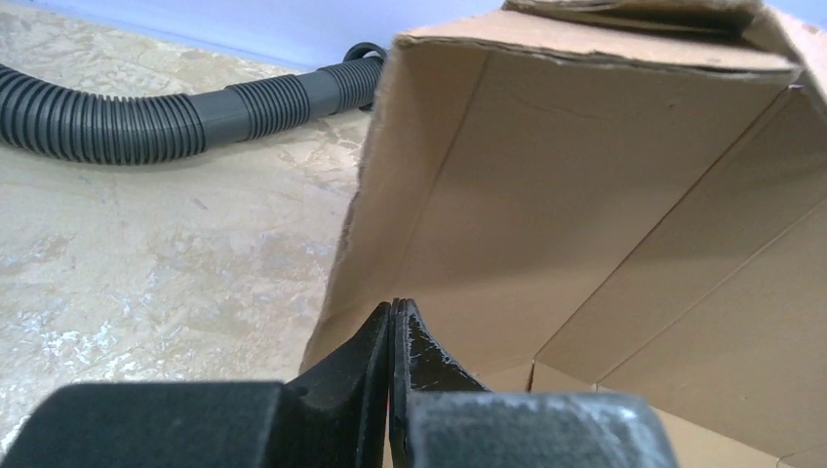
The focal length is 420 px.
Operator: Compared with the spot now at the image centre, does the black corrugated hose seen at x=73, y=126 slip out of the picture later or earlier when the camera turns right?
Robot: Earlier.
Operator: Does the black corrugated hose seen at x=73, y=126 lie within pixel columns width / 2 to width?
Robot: No.
